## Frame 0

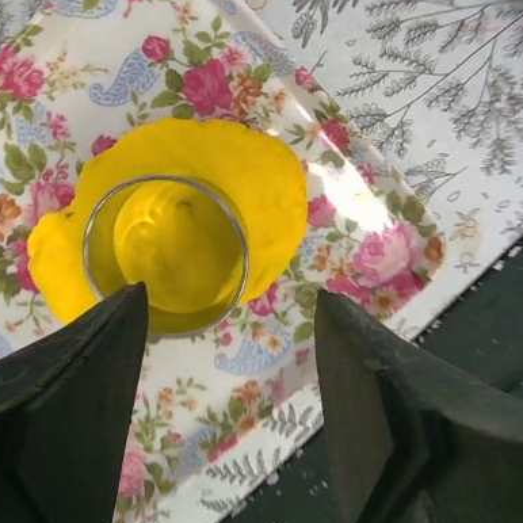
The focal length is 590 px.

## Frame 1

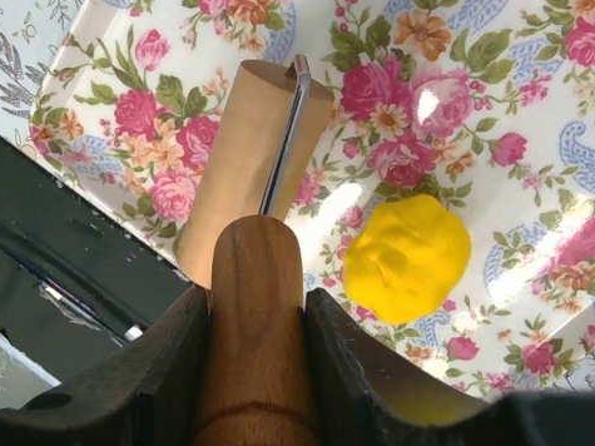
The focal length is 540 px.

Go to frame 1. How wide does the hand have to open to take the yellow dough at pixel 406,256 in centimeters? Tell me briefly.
About 4.6 cm.
